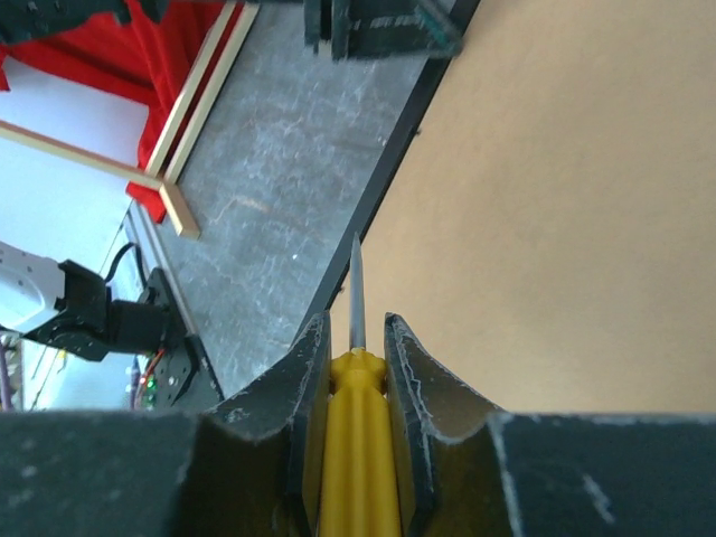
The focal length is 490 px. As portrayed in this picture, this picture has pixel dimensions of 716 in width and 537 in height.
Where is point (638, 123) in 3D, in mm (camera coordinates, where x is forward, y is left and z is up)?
(231, -136, 70)

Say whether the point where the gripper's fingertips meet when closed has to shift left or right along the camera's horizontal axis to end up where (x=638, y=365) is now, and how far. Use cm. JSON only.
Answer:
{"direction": "right", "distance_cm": 12.3}

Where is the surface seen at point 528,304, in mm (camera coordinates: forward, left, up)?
(252, -90, -19)

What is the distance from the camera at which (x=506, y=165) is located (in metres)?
0.280

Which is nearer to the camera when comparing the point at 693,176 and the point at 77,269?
the point at 693,176

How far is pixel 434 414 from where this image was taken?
0.074 meters

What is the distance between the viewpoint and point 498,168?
0.930 ft

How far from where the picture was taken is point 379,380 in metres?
0.123

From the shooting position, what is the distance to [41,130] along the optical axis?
69.3 centimetres

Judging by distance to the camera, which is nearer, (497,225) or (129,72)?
(497,225)

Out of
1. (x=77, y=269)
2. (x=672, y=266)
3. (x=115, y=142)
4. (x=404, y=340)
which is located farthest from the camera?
(x=115, y=142)

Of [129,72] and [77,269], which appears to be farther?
[129,72]

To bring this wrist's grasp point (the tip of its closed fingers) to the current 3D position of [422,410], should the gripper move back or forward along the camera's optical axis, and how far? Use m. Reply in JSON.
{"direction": "back", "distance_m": 0.073}

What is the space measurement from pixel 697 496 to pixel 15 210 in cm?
89.9

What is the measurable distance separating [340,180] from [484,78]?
15.6 cm

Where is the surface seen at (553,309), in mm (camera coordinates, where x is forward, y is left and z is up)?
(242, -99, -21)

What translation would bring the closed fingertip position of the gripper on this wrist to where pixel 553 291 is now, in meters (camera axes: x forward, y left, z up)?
(0.095, -0.099, 0.006)

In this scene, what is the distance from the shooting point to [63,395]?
0.843m

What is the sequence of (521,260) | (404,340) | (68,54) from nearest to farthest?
(404,340)
(521,260)
(68,54)

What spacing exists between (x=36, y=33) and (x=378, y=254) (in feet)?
0.800

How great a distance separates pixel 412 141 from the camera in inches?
13.39

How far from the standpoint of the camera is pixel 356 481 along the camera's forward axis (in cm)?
9.0

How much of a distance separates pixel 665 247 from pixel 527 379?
8.9 centimetres

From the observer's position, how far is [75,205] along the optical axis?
30.54 inches

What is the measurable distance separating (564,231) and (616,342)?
6.2 cm

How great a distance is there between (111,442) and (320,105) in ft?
1.536

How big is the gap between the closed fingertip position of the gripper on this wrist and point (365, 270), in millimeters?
201
